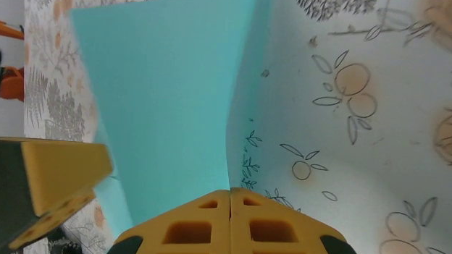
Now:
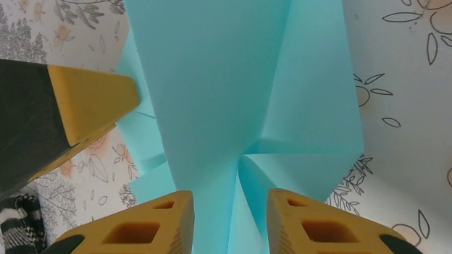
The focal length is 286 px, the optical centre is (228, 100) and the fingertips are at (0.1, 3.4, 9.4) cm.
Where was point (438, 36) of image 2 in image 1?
[356, 119]
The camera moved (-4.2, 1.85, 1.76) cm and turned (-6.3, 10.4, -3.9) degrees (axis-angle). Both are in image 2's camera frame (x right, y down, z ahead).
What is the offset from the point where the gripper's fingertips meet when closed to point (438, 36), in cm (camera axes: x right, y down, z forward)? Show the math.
In image 1: (356, 119)
Lens distortion: small
With the camera's turn undone = (356, 119) rotated by (6.3, -10.4, 3.9) degrees = (297, 94)
Parallax in x = 297 − 438 = -141 px
Pixels from centre = 297 − 228 = 69 px
Depth = (focal length × move right − pixels from centre × move ahead) / parallax = (286 × (-4.2) − 69 × 1.76) / (-141) = (-1201.2 − 121.44) / (-141) = -1322.64 / (-141) = 9.4 cm
Right of the camera = (x − centre x) × depth / focal length = (438 − 228) × 9.4 / 286 = 6.9 cm
Down from the camera = (y − centre y) × depth / focal length = (36 − 100) × 9.4 / 286 = -2.1 cm
From the fingertips = (right, down, depth) − fingertips = (6.9, -2.1, 9.4) − (0.1, 3.4, 9.4) = (6.8, -5.5, 0.0) cm
Is that point where the fingertips would close? no
